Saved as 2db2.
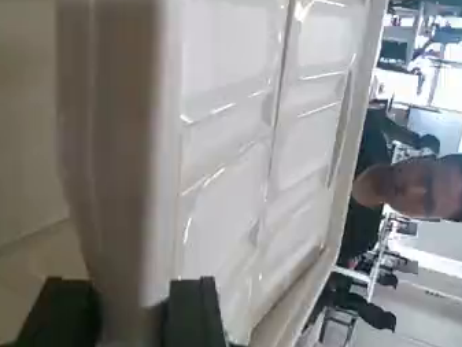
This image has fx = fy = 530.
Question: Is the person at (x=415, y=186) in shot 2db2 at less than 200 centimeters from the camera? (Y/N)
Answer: Y

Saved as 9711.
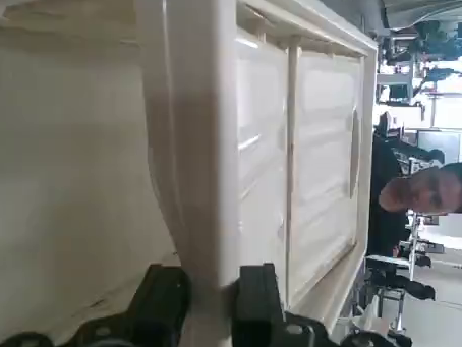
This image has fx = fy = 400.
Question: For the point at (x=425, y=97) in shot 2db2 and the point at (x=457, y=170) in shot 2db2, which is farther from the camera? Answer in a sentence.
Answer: From the camera's viewpoint, the farther of the point at (x=425, y=97) in shot 2db2 and the point at (x=457, y=170) in shot 2db2 is the point at (x=425, y=97) in shot 2db2.

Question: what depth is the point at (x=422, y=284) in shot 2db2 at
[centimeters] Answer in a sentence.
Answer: The z-distance from the camera to the point at (x=422, y=284) in shot 2db2 is 747 centimeters.

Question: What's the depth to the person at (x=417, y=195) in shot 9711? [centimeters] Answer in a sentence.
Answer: The distance from the camera to the person at (x=417, y=195) in shot 9711 is 142 centimeters.

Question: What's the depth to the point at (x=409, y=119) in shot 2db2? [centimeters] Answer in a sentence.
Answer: The point at (x=409, y=119) in shot 2db2 has a depth from the camera of 713 centimeters.

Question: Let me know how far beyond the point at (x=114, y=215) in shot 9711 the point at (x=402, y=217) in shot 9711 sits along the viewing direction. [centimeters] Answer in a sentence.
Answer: The extra depth of the point at (x=402, y=217) in shot 9711 over the point at (x=114, y=215) in shot 9711 is 113 centimeters.

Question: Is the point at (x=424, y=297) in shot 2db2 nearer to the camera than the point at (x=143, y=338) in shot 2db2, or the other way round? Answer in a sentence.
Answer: Of the point at (x=143, y=338) in shot 2db2 and the point at (x=424, y=297) in shot 2db2, the camera is closer to the point at (x=143, y=338) in shot 2db2.

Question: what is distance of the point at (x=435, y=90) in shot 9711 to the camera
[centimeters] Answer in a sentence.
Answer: The distance from the camera to the point at (x=435, y=90) in shot 9711 is 657 centimeters.

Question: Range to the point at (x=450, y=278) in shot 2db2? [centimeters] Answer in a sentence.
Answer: The scene depth at the point at (x=450, y=278) in shot 2db2 is 736 centimeters.

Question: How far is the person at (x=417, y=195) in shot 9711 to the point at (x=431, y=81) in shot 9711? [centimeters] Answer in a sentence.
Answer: distance from the person at (x=417, y=195) in shot 9711 to the point at (x=431, y=81) in shot 9711 is roughly 607 centimeters

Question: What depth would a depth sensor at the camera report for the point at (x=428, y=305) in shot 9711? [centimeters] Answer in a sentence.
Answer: The range from the camera to the point at (x=428, y=305) in shot 9711 is 654 centimeters.

